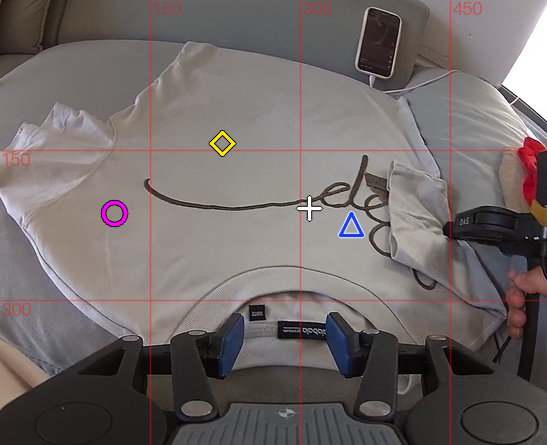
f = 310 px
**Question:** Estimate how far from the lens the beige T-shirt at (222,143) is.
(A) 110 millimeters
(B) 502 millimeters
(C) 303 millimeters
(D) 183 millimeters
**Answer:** (C)

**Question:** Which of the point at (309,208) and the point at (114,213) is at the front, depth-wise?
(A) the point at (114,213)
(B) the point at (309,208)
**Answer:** (A)

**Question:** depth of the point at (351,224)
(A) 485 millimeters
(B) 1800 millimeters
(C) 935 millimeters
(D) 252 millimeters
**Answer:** (D)

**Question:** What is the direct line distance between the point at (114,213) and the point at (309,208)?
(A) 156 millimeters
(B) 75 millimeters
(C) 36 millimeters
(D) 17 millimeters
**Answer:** (A)

